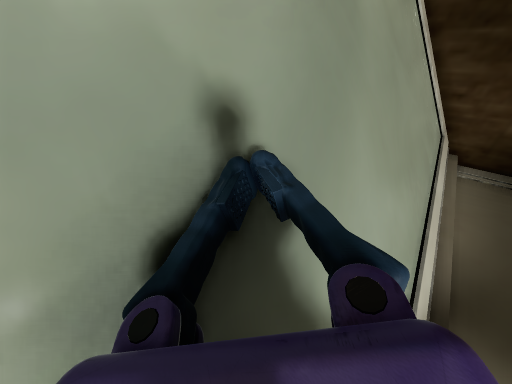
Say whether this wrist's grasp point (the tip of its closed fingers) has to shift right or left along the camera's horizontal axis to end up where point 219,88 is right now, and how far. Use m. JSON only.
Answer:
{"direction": "left", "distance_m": 0.024}

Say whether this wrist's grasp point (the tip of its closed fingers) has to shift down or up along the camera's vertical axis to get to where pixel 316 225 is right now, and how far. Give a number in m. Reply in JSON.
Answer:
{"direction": "down", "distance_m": 0.026}

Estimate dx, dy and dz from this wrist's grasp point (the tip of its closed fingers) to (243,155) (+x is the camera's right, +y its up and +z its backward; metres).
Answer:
(-0.008, 0.013, -0.014)

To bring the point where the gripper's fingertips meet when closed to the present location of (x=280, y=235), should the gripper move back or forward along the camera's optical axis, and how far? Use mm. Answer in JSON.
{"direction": "forward", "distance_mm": 33}

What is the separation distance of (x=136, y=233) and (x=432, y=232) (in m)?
0.680

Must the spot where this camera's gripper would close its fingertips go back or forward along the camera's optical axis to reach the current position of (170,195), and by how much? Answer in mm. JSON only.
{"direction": "back", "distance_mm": 23}

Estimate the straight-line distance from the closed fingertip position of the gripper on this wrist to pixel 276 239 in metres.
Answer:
0.063

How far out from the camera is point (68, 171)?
86 millimetres

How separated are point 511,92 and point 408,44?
562 mm

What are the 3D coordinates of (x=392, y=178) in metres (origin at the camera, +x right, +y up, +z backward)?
(0.256, 0.025, -0.379)

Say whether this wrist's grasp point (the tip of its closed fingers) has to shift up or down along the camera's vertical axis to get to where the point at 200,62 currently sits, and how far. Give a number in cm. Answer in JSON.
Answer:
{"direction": "up", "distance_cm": 7.0}

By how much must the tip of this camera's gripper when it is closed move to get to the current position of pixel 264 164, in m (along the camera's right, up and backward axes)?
(0.006, 0.002, 0.021)

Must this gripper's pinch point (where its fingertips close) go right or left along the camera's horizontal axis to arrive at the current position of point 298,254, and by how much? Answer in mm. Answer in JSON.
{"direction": "right", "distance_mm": 40}

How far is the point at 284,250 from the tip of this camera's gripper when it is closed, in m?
0.077

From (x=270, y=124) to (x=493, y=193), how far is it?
3.862 feet

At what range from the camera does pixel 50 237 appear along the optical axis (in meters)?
0.081

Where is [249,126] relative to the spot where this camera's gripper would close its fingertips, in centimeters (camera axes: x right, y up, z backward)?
(-0.3, 3.6, -2.0)

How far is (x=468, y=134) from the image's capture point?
89.1 cm

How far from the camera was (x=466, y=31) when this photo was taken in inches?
29.20

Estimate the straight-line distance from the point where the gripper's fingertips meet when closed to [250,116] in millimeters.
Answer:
49
